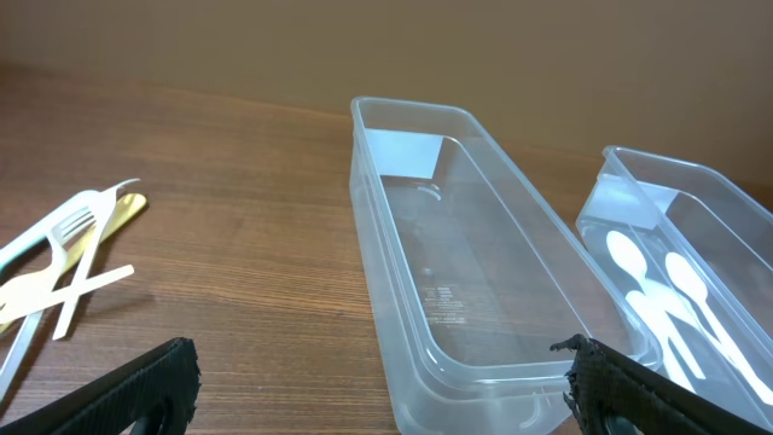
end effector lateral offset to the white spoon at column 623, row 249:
right: 262 mm
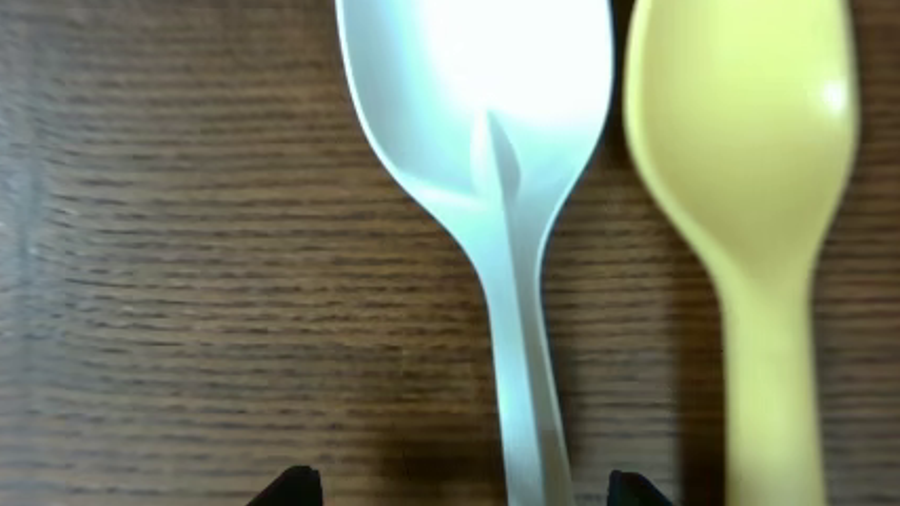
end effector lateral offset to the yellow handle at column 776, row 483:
right: 45 mm
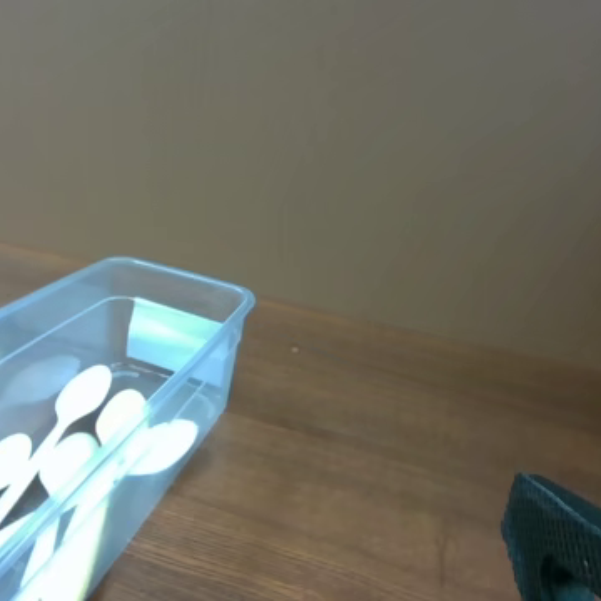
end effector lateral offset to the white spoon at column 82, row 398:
left: 121 mm
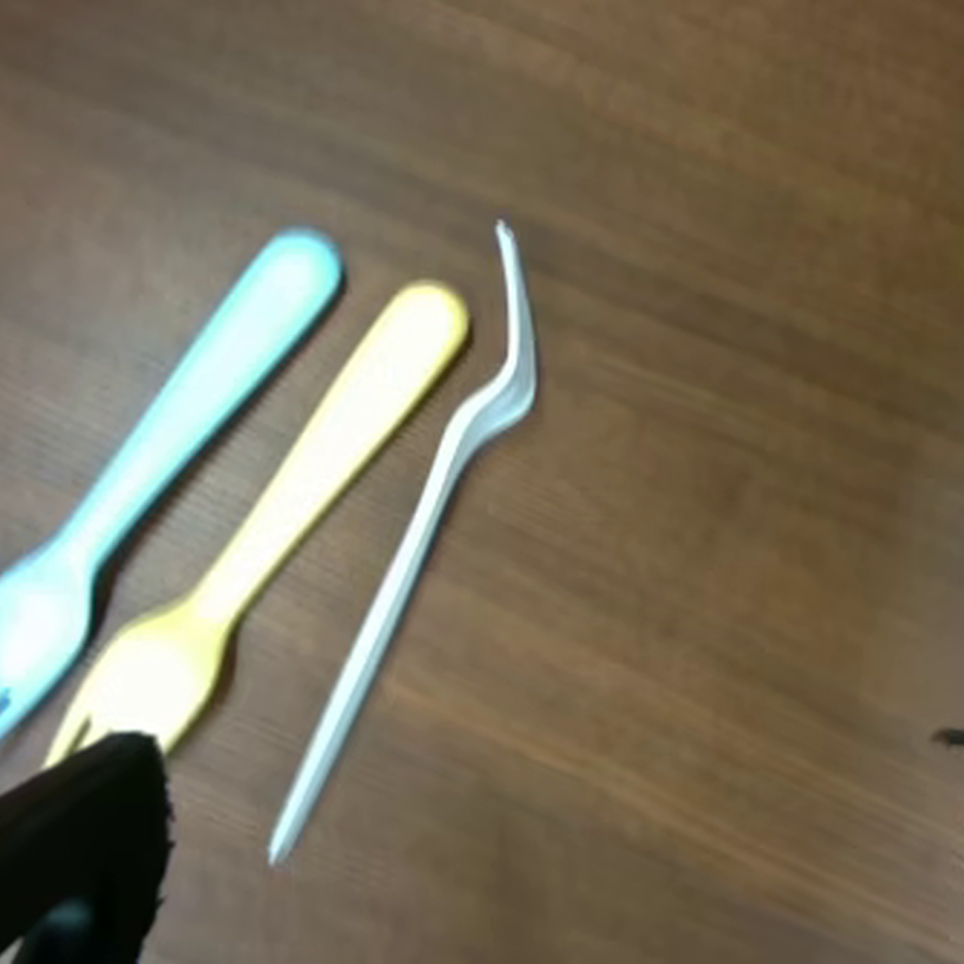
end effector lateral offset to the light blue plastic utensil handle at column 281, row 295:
left: 78 mm
